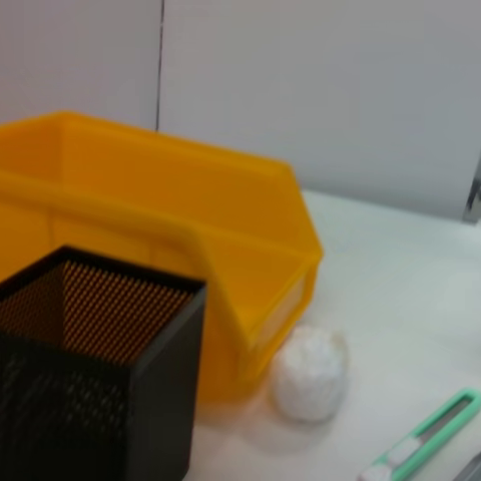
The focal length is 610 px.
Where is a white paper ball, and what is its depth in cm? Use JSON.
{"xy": [308, 378], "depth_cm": 34.1}
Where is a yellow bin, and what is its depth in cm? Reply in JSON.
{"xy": [218, 215], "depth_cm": 43.7}
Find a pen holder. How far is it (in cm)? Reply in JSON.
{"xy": [87, 338], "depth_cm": 29.6}
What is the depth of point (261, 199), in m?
0.423
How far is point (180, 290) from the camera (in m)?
0.271
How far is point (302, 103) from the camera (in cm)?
74.1
